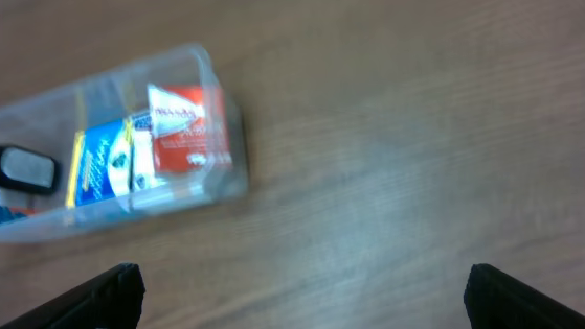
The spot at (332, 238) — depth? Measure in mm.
around 326 millimeters
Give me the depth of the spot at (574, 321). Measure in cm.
around 6.1 centimeters
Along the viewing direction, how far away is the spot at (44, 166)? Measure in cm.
around 42.5 centimeters
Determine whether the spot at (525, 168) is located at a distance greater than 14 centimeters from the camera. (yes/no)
yes
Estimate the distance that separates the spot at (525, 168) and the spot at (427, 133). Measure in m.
around 0.089 meters
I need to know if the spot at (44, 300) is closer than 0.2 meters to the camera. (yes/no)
no
